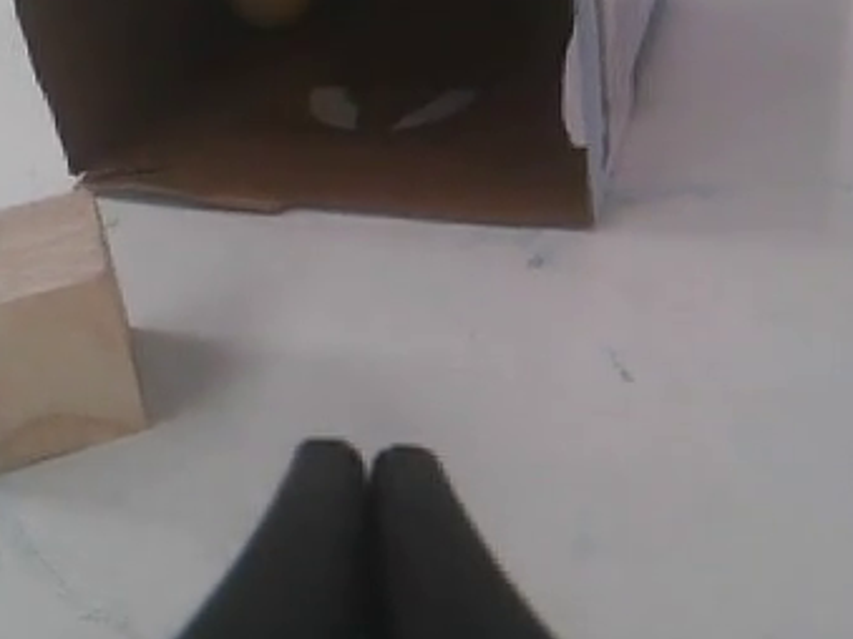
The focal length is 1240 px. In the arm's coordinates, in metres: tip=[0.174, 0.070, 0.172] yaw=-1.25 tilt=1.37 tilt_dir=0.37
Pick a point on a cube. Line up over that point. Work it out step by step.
Cube: pixel (23, 328)
Spot straight below the gripper: below the image
Gap right in the image ≈ -0.128 m
Gap up in the image ≈ 0.218 m
Image right, in the arm's axes = (cos(yaw), sin(yaw)) = (cos(-1.25), sin(-1.25)) = (0.315, -0.949)
Image up, in the arm's axes = (-sin(yaw), cos(yaw)) = (0.949, 0.315)
Move = gap right × image right + gap up × image up = -0.128 × (0.315, -0.949) + 0.218 × (0.949, 0.315) = (0.167, 0.190) m
New position = tip + move = (0.174, 0.070) + (0.167, 0.190) = (0.341, 0.260) m
Length of the move = √(0.167² + 0.190²) = 0.253 m
Lined up before moving (within 0.02 m)? 0.253 ≥ 0.02, so no
